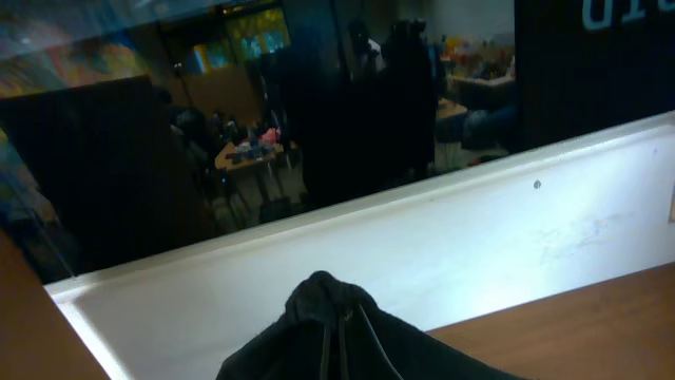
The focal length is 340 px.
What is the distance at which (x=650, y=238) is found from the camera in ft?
2.80

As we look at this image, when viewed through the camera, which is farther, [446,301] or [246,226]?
[446,301]

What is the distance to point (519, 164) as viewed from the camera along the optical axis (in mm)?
728

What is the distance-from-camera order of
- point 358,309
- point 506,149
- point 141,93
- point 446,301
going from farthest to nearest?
point 446,301
point 506,149
point 141,93
point 358,309

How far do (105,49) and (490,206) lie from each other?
0.80 meters

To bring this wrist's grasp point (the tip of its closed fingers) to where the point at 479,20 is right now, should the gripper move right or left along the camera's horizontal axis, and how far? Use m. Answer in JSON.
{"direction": "right", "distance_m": 0.261}

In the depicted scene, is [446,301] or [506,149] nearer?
[506,149]

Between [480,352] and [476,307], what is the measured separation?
0.12 m

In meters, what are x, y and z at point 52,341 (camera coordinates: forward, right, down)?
(0.653, -0.552, 0.290)

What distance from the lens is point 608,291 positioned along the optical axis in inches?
33.05

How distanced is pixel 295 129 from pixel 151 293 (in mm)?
469

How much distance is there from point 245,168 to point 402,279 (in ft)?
1.43

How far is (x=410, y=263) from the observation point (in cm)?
78.8

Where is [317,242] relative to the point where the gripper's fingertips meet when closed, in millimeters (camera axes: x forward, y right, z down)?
(641, -44, 76)

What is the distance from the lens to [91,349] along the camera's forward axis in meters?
0.74

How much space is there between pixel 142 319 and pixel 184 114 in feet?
1.53

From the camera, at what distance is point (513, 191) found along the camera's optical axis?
749 millimetres

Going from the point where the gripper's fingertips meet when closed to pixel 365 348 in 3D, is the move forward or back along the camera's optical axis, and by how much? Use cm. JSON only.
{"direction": "back", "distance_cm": 3.1}

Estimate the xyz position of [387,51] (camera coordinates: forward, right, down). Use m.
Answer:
(0.628, 0.090, -0.257)

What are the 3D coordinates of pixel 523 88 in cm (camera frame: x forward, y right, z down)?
(68.7, 37.4, -20.8)

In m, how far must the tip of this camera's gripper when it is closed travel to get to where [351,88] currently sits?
0.59

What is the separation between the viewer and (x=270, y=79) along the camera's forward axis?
0.62 meters

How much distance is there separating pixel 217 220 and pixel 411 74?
0.48 m

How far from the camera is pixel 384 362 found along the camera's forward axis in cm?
6.0

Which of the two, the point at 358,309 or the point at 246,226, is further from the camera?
the point at 246,226

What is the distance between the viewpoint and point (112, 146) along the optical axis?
2.044 feet

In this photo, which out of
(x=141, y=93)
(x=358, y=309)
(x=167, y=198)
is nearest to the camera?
(x=358, y=309)
